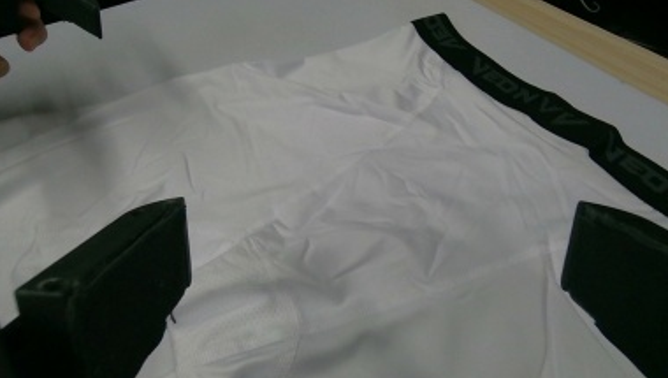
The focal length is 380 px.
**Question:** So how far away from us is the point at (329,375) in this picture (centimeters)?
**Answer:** 18.7 cm.

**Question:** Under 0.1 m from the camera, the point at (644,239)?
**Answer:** Yes.

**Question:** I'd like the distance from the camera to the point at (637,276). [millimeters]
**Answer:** 69 mm.

